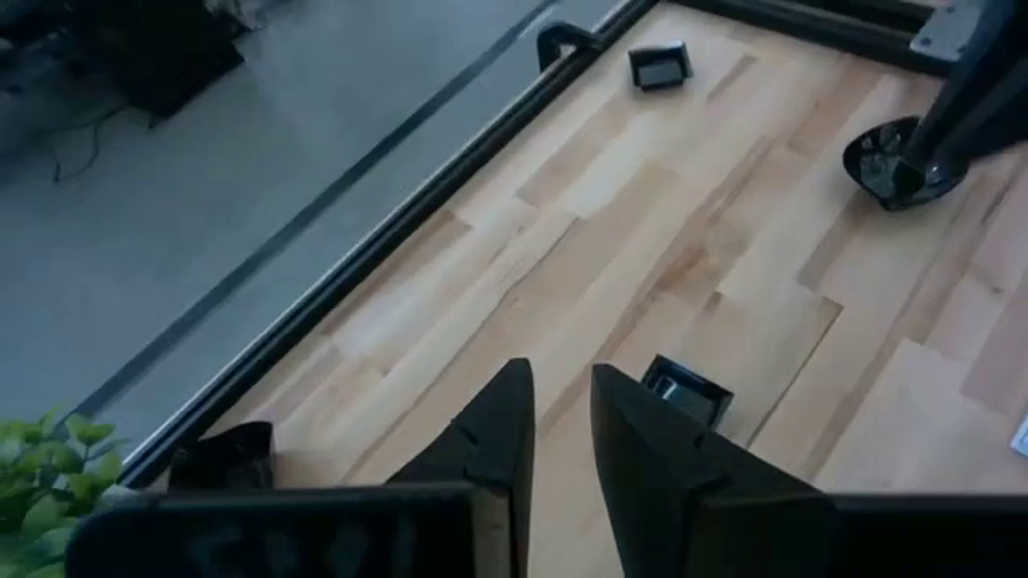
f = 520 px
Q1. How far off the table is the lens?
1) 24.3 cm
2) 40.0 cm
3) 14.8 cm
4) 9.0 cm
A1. 2)

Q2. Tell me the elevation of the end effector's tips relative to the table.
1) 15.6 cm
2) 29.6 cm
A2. 2)

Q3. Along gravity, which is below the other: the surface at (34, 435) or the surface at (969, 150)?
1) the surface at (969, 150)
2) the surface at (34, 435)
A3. 2)

